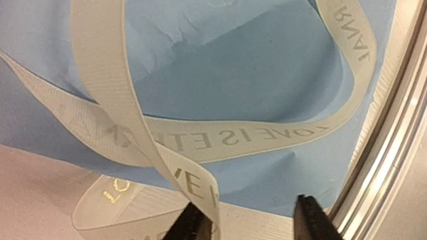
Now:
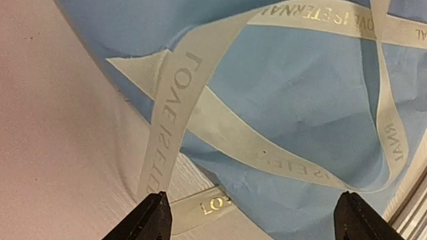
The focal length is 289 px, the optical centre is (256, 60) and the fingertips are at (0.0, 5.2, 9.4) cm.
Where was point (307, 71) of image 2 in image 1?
out of view
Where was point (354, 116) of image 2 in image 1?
[276, 11]
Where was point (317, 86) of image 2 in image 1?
out of view
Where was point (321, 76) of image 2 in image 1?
out of view
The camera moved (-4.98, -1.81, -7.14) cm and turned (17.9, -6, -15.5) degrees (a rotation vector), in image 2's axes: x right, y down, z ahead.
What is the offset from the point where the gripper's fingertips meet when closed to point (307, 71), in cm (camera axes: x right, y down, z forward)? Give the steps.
In image 1: out of view, so can't triangulate
Depth by eye ≈ 18.2 cm
Right of the camera = (x - centre x) × depth / focal length = (307 - 256) × 18.2 / 289 = 3.2 cm
Down from the camera = (y - centre y) × depth / focal length = (71 - 60) × 18.2 / 289 = 0.7 cm
From the fingertips = (right, down, depth) - fingertips = (3.2, 0.7, 18.2) - (0.0, 5.2, 9.4) = (3.2, -4.5, 8.8) cm
Between the fingers? no
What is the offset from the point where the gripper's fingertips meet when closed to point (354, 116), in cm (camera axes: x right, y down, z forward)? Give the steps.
In image 1: (276, 11)
Lens distortion: too large to triangulate
Depth by eye ≈ 20.9 cm
Right of the camera ≈ 7.4 cm
Down from the camera ≈ 4.2 cm
From the fingertips = (right, down, depth) - fingertips = (7.4, 4.2, 20.9) - (0.0, 5.2, 9.4) = (7.4, -1.0, 11.5) cm
Between the fingers? no
